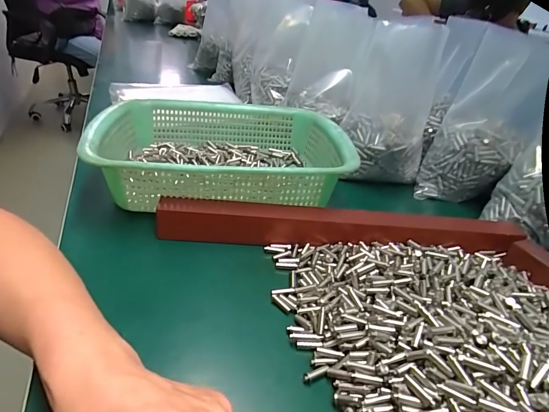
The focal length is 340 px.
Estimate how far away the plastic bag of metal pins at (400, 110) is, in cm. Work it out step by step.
Edges: (408, 17), (373, 181)
Physical span ≈ 24.1 cm
Apparent span = sqrt((408 - 373)^2 + (181 - 17)^2) = 168 px
Depth = focal length * physical span / apparent span = 340 * 24.1 / 168 = 48.8 cm
